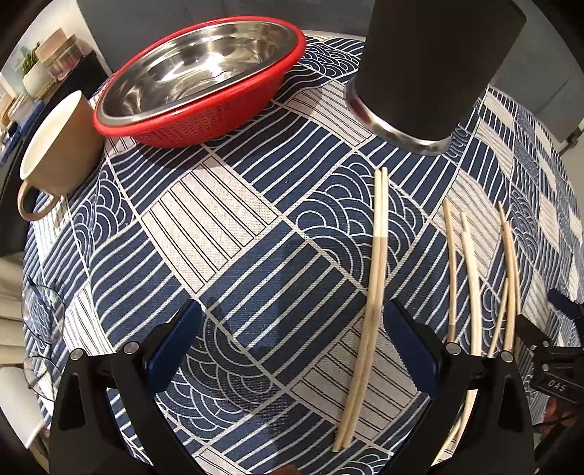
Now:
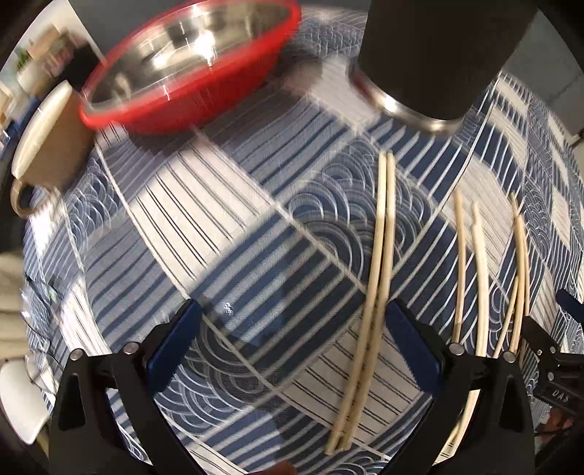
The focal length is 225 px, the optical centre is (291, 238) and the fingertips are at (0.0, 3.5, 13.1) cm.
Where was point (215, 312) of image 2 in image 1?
[225, 314]
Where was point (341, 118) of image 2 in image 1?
[339, 138]
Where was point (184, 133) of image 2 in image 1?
[192, 146]
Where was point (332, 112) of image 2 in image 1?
[331, 132]
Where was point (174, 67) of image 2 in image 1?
[183, 84]
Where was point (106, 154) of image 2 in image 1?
[113, 161]
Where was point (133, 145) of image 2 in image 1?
[142, 156]
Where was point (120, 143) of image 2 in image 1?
[128, 152]
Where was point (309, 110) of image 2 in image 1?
[311, 130]
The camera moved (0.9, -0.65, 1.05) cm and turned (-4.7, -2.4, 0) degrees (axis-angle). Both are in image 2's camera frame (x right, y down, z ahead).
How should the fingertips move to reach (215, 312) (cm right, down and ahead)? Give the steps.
In image 1: (225, 314)
Lens distortion: small
With the camera's turn undone = (225, 314) rotated by (4.7, 2.4, 0) degrees = (237, 293)
Parallax in x = 237 - 215 = 22 px
Pixels from centre = 237 - 291 = -54 px
Depth = (focal length * move right - pixels from centre * move ahead) / parallax = (225 * 0.9 - (-54) * 1.05) / 22 = (202.5 - (-56.7)) / 22 = 259.2 / 22 = 11.8 cm
Right of the camera ~ -4.3 cm
Down from the camera ~ 4.2 cm
Offset = (right, down, depth) - fingertips = (-4.3, 4.2, 11.8) - (0.0, 3.5, 13.1) = (-4.3, 0.7, -1.3) cm
Between the fingers? maybe
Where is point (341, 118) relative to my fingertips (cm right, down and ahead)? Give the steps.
In image 1: (339, 138)
Lens distortion: too large to triangulate
Depth ~ 13.7 cm
Right of the camera ~ 3.5 cm
Down from the camera ~ -8.2 cm
Offset = (right, down, depth) - fingertips = (3.5, -8.2, 13.7) - (0.0, 3.5, 13.1) = (3.5, -11.7, 0.6) cm
Between the fingers? no
